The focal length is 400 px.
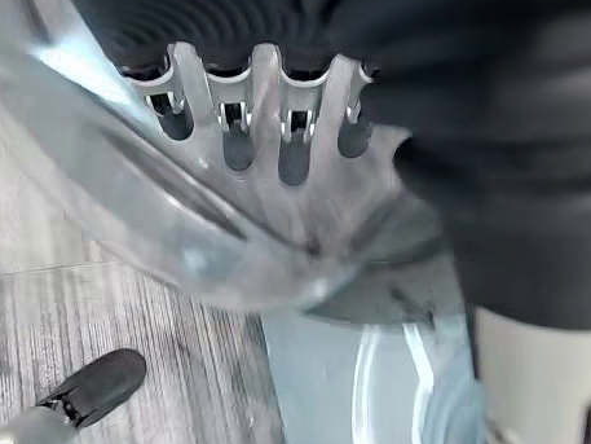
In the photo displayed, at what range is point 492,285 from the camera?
8.0cm

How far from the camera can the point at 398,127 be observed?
0.08m

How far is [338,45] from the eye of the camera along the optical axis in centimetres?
7.7

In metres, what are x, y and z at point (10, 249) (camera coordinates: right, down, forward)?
(-0.381, 0.036, 0.526)

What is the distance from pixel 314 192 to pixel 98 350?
17.71 inches

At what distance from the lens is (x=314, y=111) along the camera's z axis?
0.486 ft

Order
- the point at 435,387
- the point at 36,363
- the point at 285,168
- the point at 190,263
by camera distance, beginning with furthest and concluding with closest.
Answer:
the point at 36,363
the point at 435,387
the point at 190,263
the point at 285,168

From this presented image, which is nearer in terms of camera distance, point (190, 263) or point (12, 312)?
point (190, 263)

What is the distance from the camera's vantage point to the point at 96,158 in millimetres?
247

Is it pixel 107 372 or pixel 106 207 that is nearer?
pixel 106 207

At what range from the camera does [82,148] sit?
0.811ft

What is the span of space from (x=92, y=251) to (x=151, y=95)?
508 mm

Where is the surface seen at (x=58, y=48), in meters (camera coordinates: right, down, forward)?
(-0.142, -0.104, 0.238)

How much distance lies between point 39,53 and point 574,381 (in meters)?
0.30

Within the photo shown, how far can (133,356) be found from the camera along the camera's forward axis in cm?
53.5

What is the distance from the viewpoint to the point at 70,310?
1.759 ft

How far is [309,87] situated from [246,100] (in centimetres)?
3.1

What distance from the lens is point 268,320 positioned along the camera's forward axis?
0.63 metres

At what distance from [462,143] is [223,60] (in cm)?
6.3

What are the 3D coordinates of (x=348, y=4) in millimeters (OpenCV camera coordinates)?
(8, -35, 65)

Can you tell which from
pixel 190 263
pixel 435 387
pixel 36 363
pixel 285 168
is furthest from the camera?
pixel 36 363

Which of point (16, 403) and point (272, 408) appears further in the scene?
point (272, 408)
